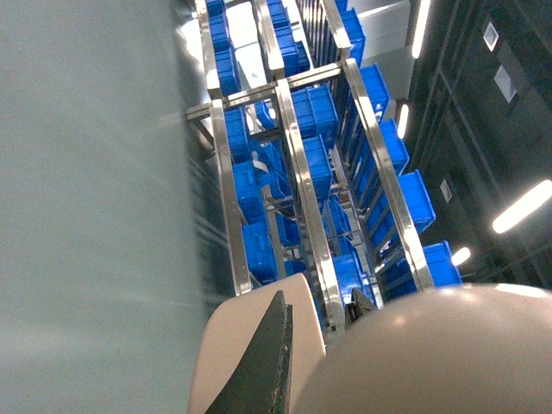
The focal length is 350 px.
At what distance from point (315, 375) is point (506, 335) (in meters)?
0.04

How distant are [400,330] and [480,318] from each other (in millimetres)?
15

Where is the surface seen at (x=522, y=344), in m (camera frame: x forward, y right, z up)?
(0.060, 0.042, -0.023)

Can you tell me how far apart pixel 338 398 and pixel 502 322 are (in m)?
0.03

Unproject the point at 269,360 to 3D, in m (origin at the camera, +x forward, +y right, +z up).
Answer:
(0.078, -0.003, -0.033)

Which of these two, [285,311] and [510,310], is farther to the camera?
[285,311]

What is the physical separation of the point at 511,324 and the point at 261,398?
0.05 m

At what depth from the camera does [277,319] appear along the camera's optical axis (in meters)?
0.09

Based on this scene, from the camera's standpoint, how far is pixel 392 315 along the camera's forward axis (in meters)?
0.08

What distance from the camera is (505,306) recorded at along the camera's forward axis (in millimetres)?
68

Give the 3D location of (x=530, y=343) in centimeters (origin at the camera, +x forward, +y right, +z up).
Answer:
(6.0, 4.3, -2.3)

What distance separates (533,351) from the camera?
59 millimetres

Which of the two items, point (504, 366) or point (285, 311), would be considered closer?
point (504, 366)

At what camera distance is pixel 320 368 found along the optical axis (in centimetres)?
7.6

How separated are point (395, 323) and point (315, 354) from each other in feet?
0.17

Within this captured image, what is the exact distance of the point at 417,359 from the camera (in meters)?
0.07

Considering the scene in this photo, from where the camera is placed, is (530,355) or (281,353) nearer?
(530,355)

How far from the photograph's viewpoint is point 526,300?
68 millimetres

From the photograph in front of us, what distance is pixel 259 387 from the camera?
0.230 ft

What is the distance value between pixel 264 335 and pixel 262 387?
0.051ft

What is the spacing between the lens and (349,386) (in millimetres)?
67
